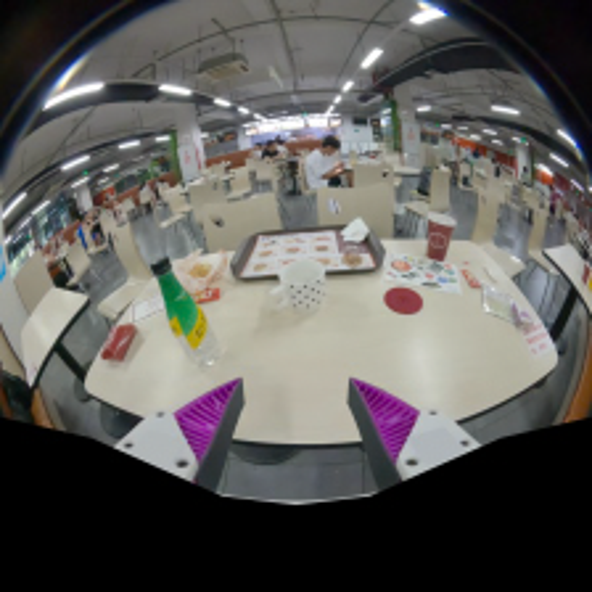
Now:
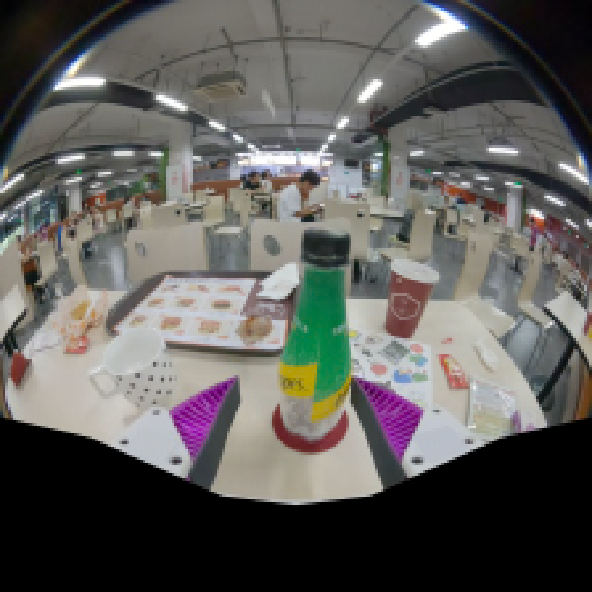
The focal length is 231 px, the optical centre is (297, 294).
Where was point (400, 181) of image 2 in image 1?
[411, 136]
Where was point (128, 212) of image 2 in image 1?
[145, 198]
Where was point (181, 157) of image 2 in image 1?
[190, 137]
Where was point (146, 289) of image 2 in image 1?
[250, 247]
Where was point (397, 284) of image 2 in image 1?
[433, 227]
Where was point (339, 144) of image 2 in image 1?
[345, 104]
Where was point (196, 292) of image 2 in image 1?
[295, 243]
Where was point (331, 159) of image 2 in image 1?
[339, 119]
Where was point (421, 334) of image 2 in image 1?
[449, 258]
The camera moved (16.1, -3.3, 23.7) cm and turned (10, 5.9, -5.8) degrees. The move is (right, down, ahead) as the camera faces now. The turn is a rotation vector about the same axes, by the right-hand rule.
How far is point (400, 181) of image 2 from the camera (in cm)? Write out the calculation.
Same point in image 1: (411, 136)
Lens distortion: too large to triangulate
Depth by eye ≈ 557.2 cm
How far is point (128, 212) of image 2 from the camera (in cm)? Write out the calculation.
Same point in image 1: (145, 198)
Lens distortion: too large to triangulate
Depth by eye ≈ 490.1 cm
